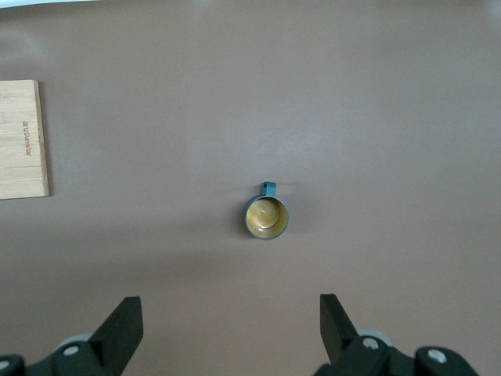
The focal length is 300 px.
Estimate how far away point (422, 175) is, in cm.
66.6
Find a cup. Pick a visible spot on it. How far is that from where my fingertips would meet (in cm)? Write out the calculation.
Where the fingertips would meet: at (232, 299), depth: about 16.4 cm
Cup: at (267, 215), depth: about 64.5 cm
Forward = object depth - fingertip depth = 64.5 - 16.4 = 48.1 cm
Right of the fingertips: about 4.3 cm
Down from the fingertips: about -0.3 cm
Total distance = sqrt(forward^2 + right^2 + down^2) = sqrt(48.1^2 + 4.3^2 + (-0.3)^2) = 48.3 cm
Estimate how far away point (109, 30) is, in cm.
62.3
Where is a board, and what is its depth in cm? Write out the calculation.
Pixel: (23, 166)
Edge pixels: (24, 80), (24, 197)
Apparent span = 197 - 80 = 117 px
Physical span: about 23.8 cm
Distance from the camera = focal length * physical span / apparent span = 300 * 23.8 / 117 = 61.0 cm
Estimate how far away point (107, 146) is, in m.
0.63
